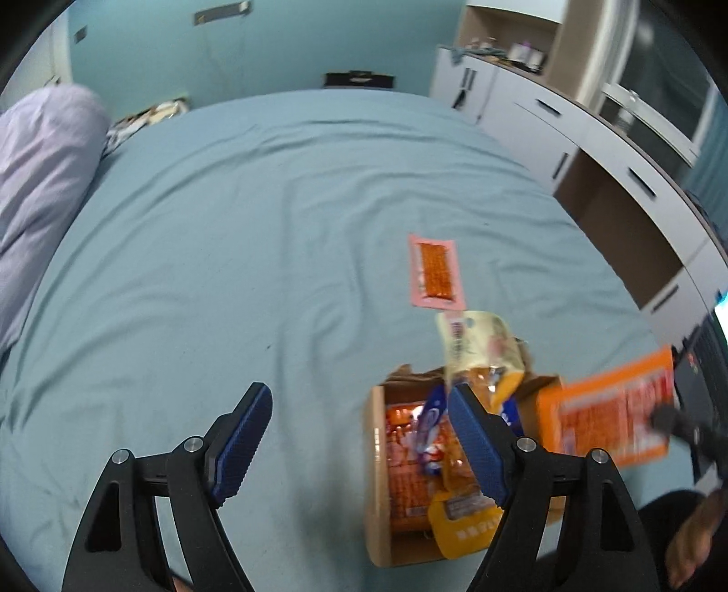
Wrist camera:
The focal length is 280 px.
Operator: What depth does the camera see the bed at (227, 273) at? Report lengths in cm. Just the number.
Robot: 30.2
Operator: What depth does the camera see point (459, 175) at? Report lengths in cm. Just the number.
Robot: 48.1
Operator: What depth does the camera see the yellow pouch at (472, 345) at? Report lengths in cm. Just the number.
Robot: 15.9
Operator: What depth does the camera see point (449, 539) at? Report lengths in cm. Just the number.
Robot: 13.9
